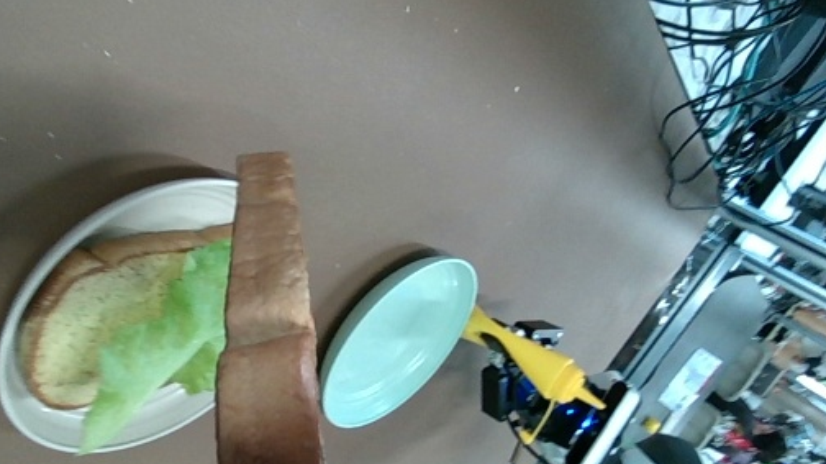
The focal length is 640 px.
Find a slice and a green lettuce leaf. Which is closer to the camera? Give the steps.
Slice: at (269, 440), depth ≈ 12.0 cm
Green lettuce leaf: at (153, 353), depth ≈ 34.3 cm
Compare the depths: 12.0 < 34.3
Closer: slice
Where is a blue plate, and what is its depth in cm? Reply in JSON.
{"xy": [403, 328], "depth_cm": 62.8}
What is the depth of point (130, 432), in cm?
41.5
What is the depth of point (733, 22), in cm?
75.0
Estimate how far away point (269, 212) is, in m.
0.17
